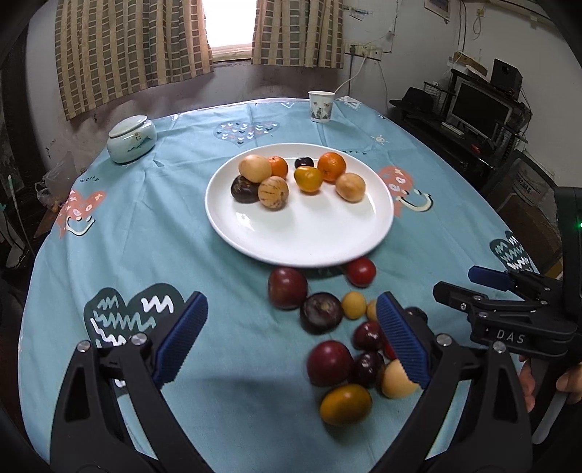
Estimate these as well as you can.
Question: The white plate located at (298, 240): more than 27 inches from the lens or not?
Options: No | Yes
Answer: No

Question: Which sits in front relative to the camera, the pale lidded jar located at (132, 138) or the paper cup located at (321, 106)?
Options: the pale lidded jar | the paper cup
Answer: the pale lidded jar

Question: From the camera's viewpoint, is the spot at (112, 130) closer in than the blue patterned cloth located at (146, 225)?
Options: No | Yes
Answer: No

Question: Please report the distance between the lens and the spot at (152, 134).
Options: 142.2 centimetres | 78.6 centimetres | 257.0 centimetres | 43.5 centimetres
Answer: 43.5 centimetres

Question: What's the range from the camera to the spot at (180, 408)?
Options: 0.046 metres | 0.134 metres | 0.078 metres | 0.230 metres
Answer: 0.134 metres

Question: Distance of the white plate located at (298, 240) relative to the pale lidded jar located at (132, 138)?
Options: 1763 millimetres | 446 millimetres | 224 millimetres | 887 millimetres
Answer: 446 millimetres

